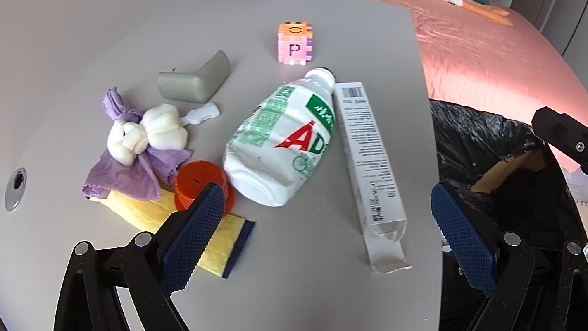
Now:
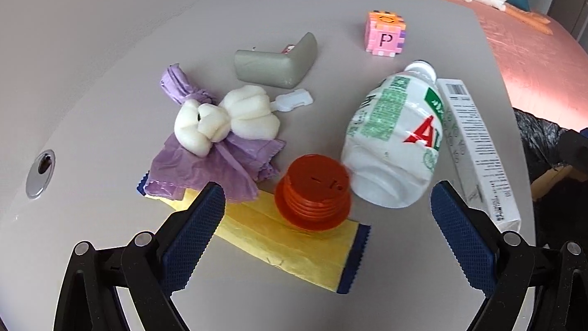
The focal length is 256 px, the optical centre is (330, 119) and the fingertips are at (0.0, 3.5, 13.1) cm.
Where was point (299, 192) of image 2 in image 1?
[184, 191]
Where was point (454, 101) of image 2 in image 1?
[346, 105]
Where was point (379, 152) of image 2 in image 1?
[252, 157]
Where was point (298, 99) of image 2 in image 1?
[206, 113]
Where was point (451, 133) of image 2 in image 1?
[343, 135]
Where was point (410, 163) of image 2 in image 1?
[280, 166]
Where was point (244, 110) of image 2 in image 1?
[155, 126]
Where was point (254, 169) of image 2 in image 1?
[165, 174]
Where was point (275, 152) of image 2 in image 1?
[182, 160]
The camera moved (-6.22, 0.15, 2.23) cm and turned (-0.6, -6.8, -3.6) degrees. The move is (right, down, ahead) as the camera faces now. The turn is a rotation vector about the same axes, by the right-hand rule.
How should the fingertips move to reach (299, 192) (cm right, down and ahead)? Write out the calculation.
Match in image 1: (184, 191)
Lens distortion: too large to triangulate
Estimated depth ≈ 12.3 cm
Right of the camera = (x − centre x) × depth ÷ focal length = (299 − 330) × 12.3 ÷ 256 = -1.5 cm
Down from the camera = (y − centre y) × depth ÷ focal length = (192 − 119) × 12.3 ÷ 256 = 3.5 cm
From the fingertips = (right, down, depth) − fingertips = (-1.5, 3.5, 12.3) − (0.0, 3.5, 13.1) = (-1.5, 0.0, -0.8) cm
Between the fingers? yes
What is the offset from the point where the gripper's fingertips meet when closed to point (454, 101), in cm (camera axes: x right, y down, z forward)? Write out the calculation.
Match in image 1: (346, 105)
Lens distortion: too large to triangulate
Estimated depth ≈ 19.3 cm
Right of the camera ≈ 10.3 cm
Down from the camera ≈ -1.4 cm
From the fingertips = (right, down, depth) − fingertips = (10.3, -1.4, 19.3) − (0.0, 3.5, 13.1) = (10.3, -4.9, 6.2) cm
Between the fingers? no
